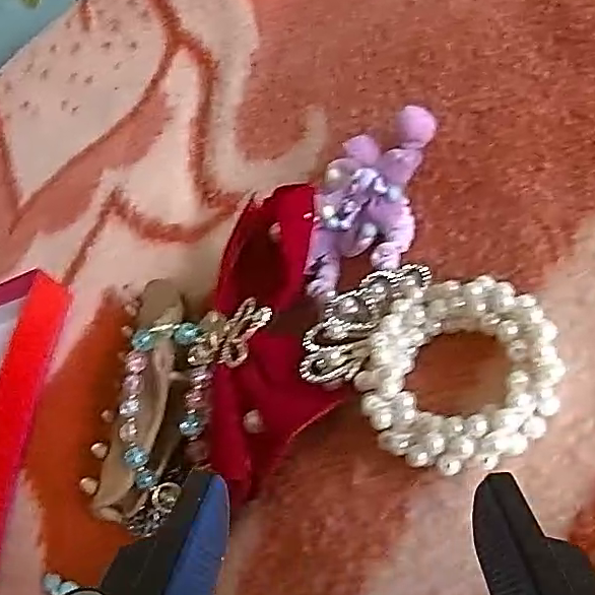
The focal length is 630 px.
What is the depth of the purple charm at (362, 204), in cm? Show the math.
Real span ≈ 3.7 cm
Endpoints: (315, 195), (413, 214)
Apparent span = √((413 − 315)² + (214 − 195)²) = 100 px
Depth = focal length × real span ÷ apparent span = 630 × 3.7 ÷ 100 = 23.3 cm
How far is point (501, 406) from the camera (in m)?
0.157
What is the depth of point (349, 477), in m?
0.182
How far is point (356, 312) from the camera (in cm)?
20.1
